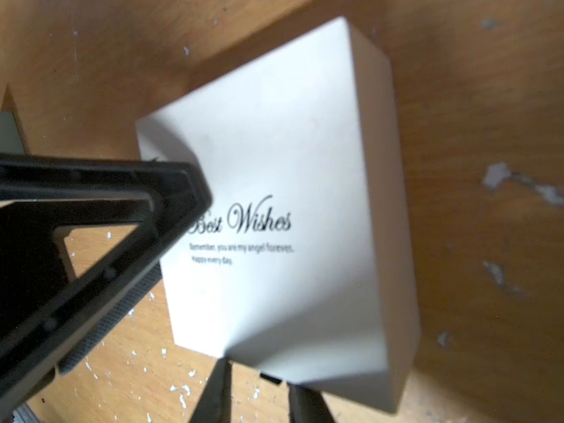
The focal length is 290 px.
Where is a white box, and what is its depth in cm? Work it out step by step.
Position in the image: (292, 291)
Edges: (258, 57), (299, 383)
Apparent span = sqrt((299 - 258)**2 + (383 - 57)**2) = 329 px
Physical span ~ 7.8 cm
Distance = focal length * physical span / apparent span = 290 * 7.8 / 329 = 6.9 cm
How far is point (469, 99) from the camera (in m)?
0.073
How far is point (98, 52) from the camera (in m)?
0.176
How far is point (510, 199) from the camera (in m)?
0.071
